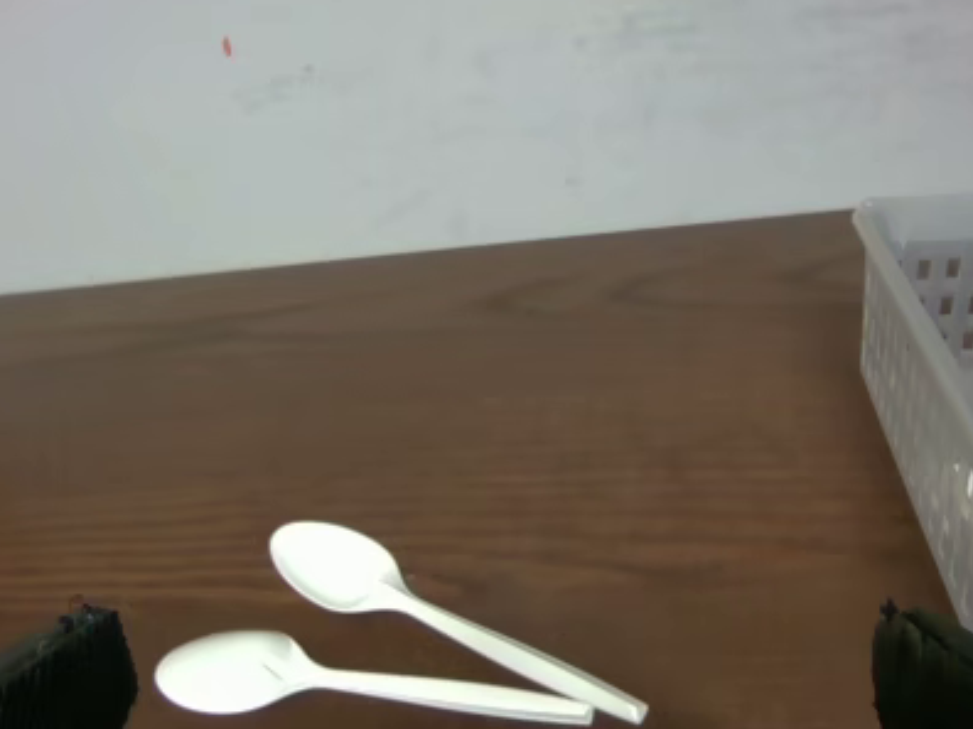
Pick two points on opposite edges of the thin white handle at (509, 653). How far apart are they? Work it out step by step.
Actual size ~ 11.0 cm
Endpoints: (384, 597), (646, 716)
Apparent size = sqrt((646 - 384)**2 + (716 - 597)**2) = 288 px
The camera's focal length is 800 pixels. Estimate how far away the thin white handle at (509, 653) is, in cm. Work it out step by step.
Distance = focal length * actual size / apparent size = 800 * 11.0 / 288 = 30.6 cm
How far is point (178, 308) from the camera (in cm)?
59.0
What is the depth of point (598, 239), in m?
0.61
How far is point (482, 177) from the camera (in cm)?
59.2
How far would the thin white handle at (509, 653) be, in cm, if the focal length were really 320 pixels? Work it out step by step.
Distance = focal length * actual size / apparent size = 320 * 11.0 / 288 = 12.2 cm
